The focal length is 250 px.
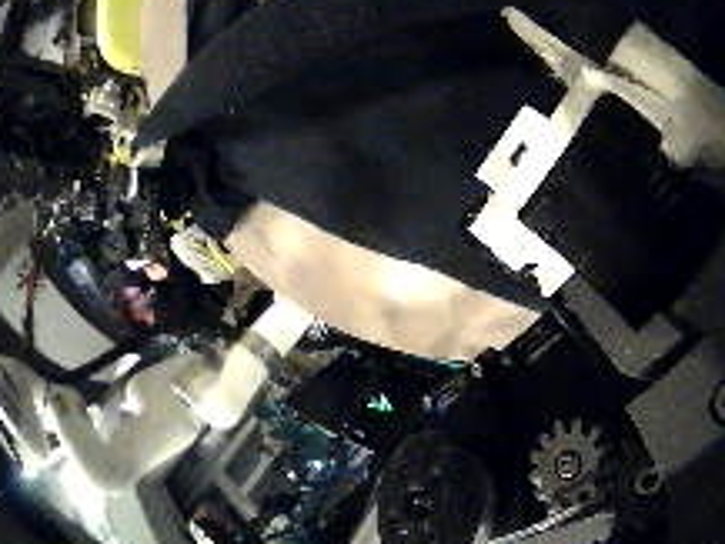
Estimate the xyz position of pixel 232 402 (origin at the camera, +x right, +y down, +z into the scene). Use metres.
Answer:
(-0.245, 0.252, 0.438)

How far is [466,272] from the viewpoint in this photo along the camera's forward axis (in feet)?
0.701

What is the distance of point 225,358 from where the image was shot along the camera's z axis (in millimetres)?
483

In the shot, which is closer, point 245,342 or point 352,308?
point 352,308

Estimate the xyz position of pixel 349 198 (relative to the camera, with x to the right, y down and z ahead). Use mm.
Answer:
(-14, -69, 233)

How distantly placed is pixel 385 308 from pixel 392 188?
0.585 feet

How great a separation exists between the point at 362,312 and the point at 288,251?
0.137 metres

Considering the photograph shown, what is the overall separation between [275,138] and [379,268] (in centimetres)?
17.9

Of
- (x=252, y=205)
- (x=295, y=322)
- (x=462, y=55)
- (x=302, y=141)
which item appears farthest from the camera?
(x=295, y=322)

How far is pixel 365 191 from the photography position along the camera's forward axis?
0.719ft

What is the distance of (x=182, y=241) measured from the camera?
140.9 centimetres

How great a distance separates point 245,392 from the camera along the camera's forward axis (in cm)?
46.3

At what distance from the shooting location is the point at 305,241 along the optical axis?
33.3 cm

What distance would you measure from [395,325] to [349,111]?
27.3 cm

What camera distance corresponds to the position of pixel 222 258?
1504mm

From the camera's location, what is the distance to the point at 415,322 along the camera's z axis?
323mm

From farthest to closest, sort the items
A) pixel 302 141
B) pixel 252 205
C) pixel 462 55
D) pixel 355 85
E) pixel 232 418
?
pixel 232 418, pixel 252 205, pixel 302 141, pixel 355 85, pixel 462 55

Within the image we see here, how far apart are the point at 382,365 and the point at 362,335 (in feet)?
0.460

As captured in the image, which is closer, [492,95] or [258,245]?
[492,95]

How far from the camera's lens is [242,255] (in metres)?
0.473

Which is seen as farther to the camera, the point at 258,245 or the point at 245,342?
the point at 245,342

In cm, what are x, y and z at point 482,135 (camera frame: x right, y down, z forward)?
(7.8, -8.7, 13.5)

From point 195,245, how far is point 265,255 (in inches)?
52.71
